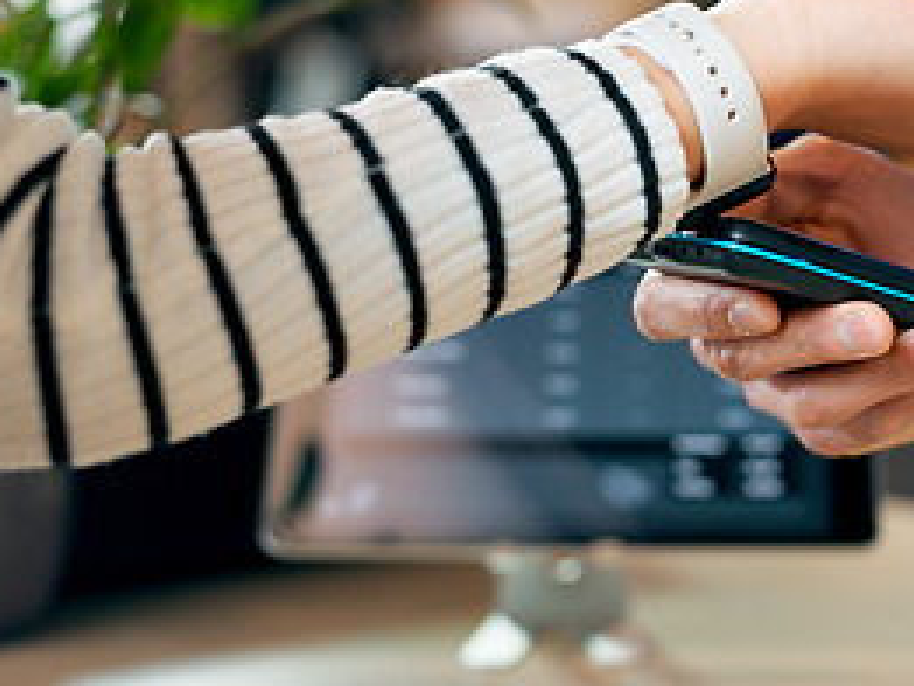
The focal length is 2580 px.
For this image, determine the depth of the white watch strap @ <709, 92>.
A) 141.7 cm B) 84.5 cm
B)
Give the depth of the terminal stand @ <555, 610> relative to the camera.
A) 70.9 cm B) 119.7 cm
B)
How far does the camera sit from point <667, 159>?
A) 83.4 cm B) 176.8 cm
A)
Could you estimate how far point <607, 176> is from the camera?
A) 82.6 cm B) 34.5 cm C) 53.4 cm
A)
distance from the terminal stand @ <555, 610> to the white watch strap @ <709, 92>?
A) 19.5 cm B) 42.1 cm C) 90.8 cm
B)
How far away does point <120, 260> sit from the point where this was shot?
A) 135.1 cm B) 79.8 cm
B)
